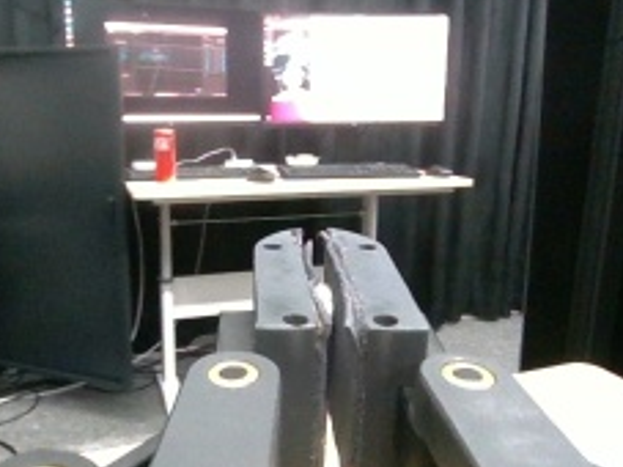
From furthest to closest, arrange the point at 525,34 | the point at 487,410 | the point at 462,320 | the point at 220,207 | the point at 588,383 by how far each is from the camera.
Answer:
the point at 462,320, the point at 525,34, the point at 220,207, the point at 588,383, the point at 487,410

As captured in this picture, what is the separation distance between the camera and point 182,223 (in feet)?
6.691

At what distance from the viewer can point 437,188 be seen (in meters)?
1.749

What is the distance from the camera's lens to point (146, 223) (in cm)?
197.8

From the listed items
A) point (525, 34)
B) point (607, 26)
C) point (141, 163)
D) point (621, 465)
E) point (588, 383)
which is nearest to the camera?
point (621, 465)

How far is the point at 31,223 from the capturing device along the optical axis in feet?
5.583

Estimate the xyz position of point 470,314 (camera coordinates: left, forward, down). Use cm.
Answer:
(-71.1, 276.2, 36.9)

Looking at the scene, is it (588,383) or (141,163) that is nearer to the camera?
(588,383)

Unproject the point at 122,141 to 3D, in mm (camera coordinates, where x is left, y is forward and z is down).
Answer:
(507, 1553, -245)

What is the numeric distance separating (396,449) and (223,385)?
29 millimetres

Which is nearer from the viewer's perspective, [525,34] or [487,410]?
[487,410]

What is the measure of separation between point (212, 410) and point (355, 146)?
86.27 inches

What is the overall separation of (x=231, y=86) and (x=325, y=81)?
302 mm

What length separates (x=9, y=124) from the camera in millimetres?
1648

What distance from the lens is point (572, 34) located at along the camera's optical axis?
4.872 ft

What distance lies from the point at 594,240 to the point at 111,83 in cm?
131.4

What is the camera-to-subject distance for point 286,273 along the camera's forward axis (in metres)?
0.096

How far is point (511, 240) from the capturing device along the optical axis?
2.716m

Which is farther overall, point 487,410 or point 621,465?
point 621,465

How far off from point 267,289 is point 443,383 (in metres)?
0.030

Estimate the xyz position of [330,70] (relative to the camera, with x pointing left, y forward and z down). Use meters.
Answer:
(-0.055, 1.933, -0.521)

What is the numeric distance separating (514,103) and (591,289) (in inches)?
45.93

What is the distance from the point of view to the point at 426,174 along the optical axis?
1.870 m
